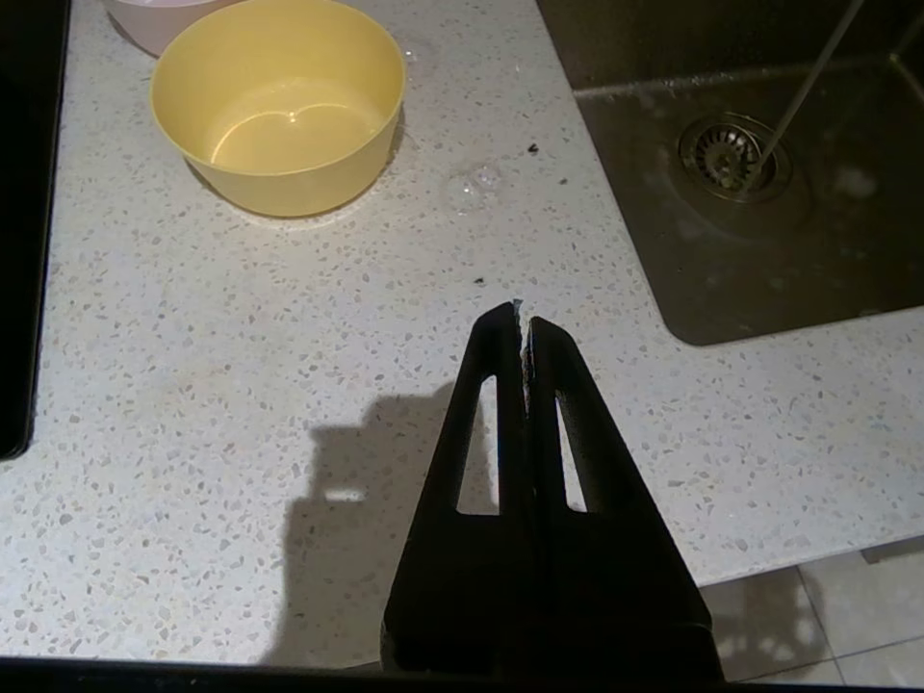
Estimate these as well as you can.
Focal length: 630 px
**If you push the drain strainer toward the centre of the photo, on which side of it are you, left or right?**
right

**The drain strainer would fall on which page of a book spread, right or left, if the image is printed mirrored?**
left

